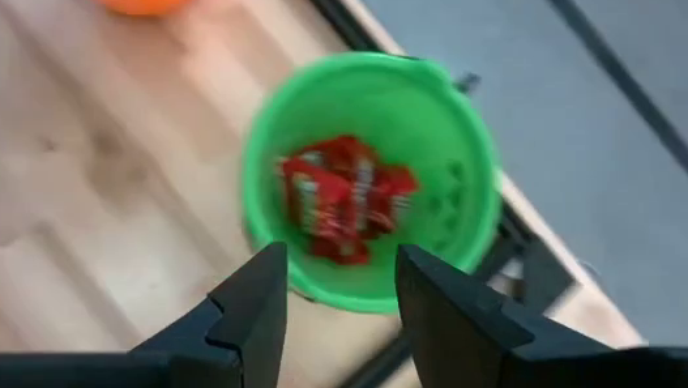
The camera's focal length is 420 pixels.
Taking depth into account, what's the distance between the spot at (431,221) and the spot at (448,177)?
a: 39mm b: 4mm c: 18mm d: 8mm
a: 39mm

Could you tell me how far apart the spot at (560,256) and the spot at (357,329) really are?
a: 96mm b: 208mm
b: 208mm

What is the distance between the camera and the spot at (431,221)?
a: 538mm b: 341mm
b: 341mm

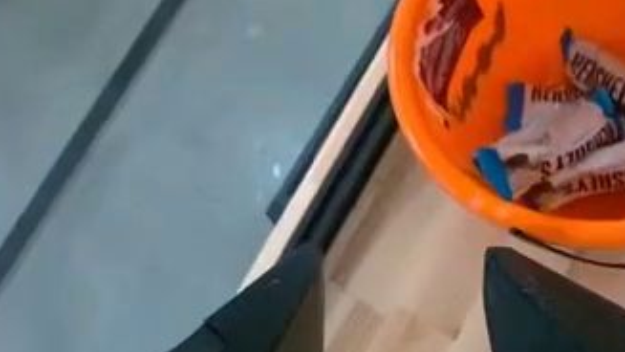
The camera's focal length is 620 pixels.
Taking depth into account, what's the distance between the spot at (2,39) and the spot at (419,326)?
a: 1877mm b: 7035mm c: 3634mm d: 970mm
a: 1877mm

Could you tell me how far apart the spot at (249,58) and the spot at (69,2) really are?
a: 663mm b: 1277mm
a: 663mm

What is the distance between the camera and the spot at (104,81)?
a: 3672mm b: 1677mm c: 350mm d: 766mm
b: 1677mm

